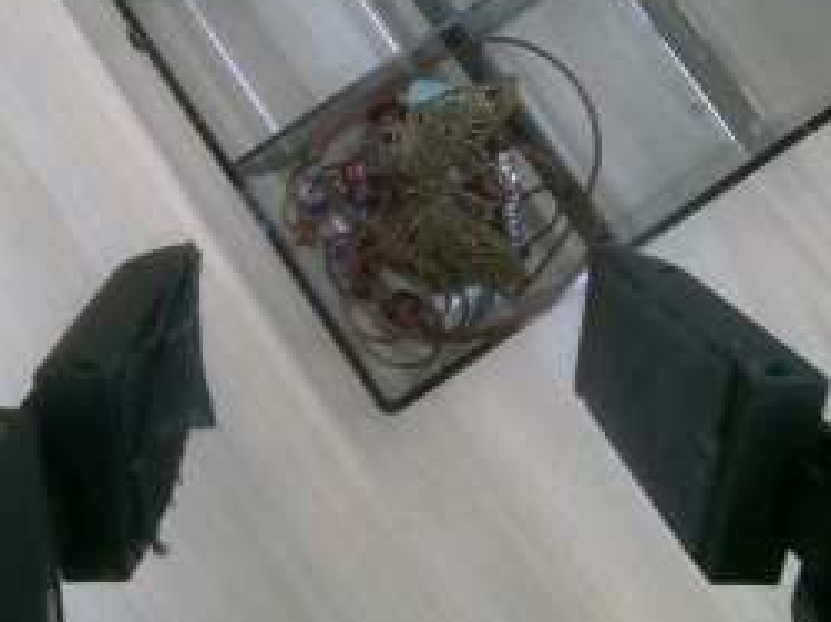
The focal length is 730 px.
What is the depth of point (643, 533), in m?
0.176
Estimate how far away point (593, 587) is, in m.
0.176
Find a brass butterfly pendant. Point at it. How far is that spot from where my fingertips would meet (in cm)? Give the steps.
Where the fingertips would meet: pixel (381, 288), depth: about 11.2 cm
Brass butterfly pendant: pixel (427, 154), depth: about 16.6 cm
Forward = object depth - fingertip depth = 16.6 - 11.2 = 5.4 cm
Right of the fingertips: about 1.5 cm
Down from the fingertips: about -2.7 cm
Distance = sqrt(forward^2 + right^2 + down^2) = sqrt(5.4^2 + 1.5^2 + (-2.7)^2) = 6.2 cm
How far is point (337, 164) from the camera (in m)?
0.168
